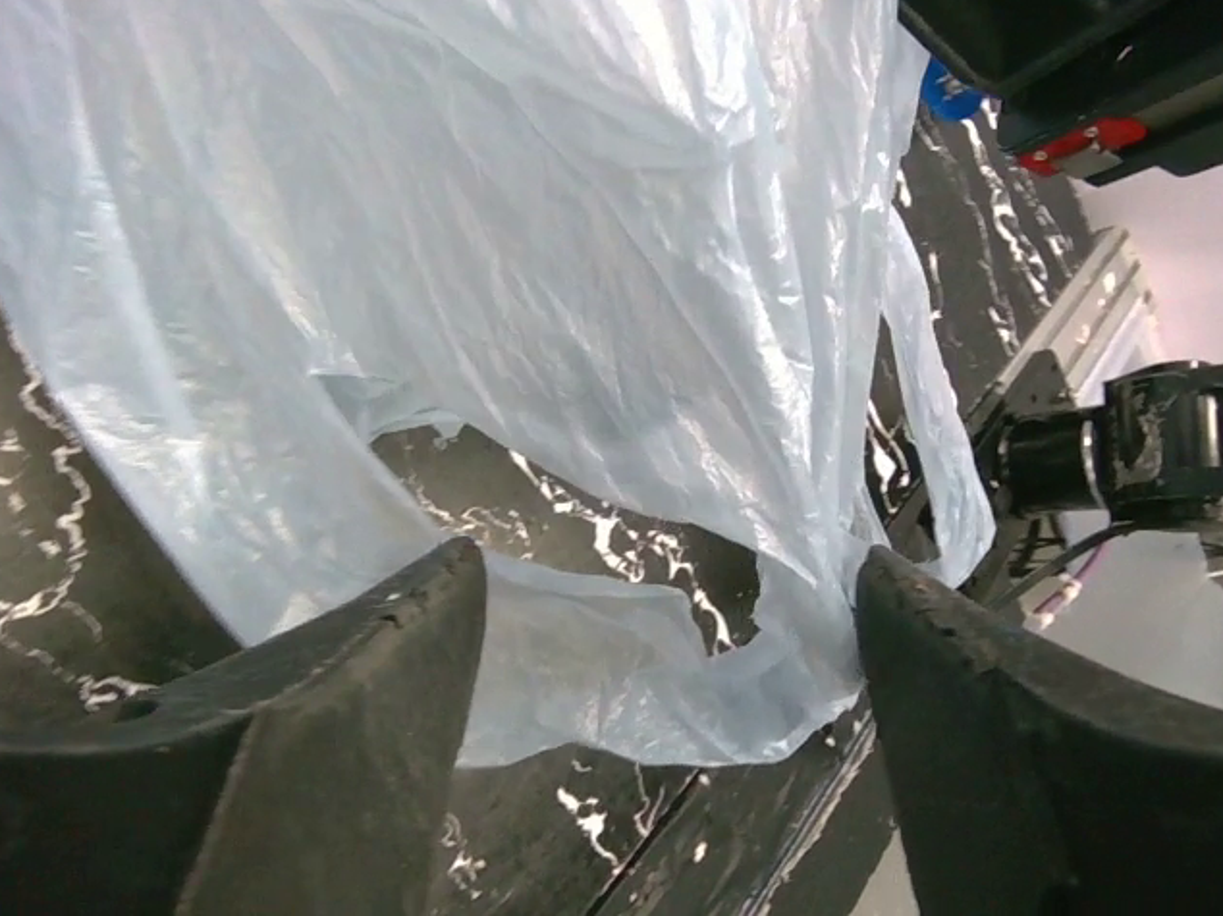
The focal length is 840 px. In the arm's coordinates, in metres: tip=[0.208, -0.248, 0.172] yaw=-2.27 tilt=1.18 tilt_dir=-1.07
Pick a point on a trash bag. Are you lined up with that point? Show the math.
Trash bag: at (658, 124)
Going straight down, the gripper lands at: (347, 574)
Error right in the image: about -0.024 m, ignoring height (the point only appears right of the landing spot because of the viewpoint)
Error up in the image: about 0.062 m
Image right, in the arm's axes = (cos(yaw), sin(yaw)) = (cos(-2.27), sin(-2.27)) = (-0.644, -0.765)
Image up, in the arm's axes = (-sin(yaw), cos(yaw)) = (0.765, -0.644)
Move = error right * image right + error up * image up = -0.024 * (-0.644, -0.765) + 0.062 * (0.765, -0.644) = (0.063, -0.022) m
Target = tip + move = (0.208, -0.248) + (0.063, -0.022) = (0.271, -0.270) m
Length of the move = sqrt(0.063^2 + (-0.022)^2) = 0.067 m
Lined up (within 0.02 m)? 0.067 >= 0.02, so no
